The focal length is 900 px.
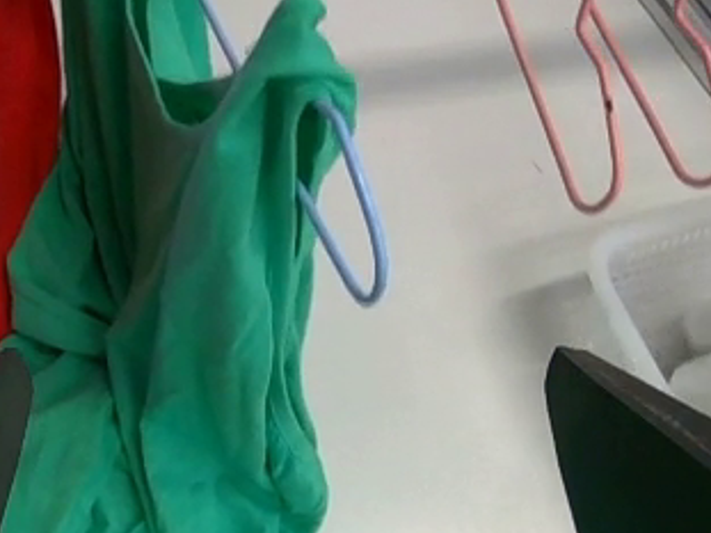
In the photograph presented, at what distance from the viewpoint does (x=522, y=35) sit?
854 mm

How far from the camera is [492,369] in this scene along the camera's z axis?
657 mm

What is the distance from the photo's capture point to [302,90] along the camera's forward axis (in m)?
0.262

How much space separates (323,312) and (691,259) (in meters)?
0.278

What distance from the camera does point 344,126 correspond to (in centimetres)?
26.4

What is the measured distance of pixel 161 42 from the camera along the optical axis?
0.424 meters

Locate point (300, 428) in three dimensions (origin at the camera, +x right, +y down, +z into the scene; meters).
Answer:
(-0.028, 0.081, 0.448)

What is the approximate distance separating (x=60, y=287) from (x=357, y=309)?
0.226 metres

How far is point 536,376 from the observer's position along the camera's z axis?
664 mm

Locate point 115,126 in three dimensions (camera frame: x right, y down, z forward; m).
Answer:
(-0.129, -0.075, 0.473)

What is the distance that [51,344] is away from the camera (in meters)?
0.494

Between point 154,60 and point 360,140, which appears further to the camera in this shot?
point 360,140

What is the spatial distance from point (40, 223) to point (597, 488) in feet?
1.444

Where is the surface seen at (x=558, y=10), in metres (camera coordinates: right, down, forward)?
(0.198, -0.251, 0.890)

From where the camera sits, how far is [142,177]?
17.72 inches

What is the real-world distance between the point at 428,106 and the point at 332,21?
11.5 centimetres

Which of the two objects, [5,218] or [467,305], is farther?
[467,305]

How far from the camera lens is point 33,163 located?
505 mm

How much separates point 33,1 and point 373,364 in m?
0.322

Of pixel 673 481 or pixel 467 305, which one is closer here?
pixel 673 481

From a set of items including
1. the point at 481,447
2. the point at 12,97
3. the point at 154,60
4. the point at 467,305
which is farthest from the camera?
the point at 467,305

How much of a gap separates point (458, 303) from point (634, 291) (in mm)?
127

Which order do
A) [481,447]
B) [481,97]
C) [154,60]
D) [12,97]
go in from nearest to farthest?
[154,60] < [12,97] < [481,447] < [481,97]
